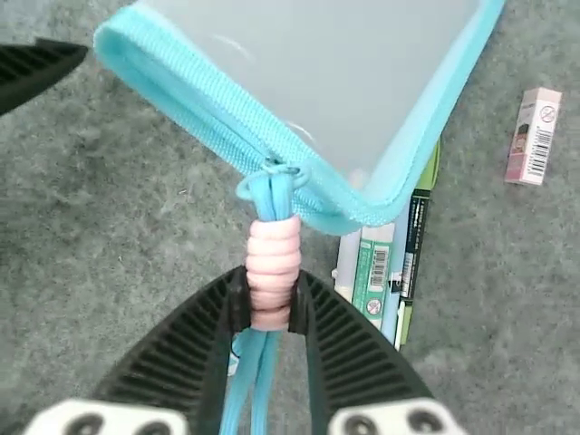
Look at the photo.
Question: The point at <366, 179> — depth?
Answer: I'd say 0.252 m.

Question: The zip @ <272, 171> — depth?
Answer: I'd say 0.120 m.

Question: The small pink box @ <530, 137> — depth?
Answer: I'd say 0.264 m.

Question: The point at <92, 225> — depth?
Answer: I'd say 0.237 m.

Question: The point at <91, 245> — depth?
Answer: I'd say 0.238 m.

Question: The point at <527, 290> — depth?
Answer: I'd say 0.280 m.

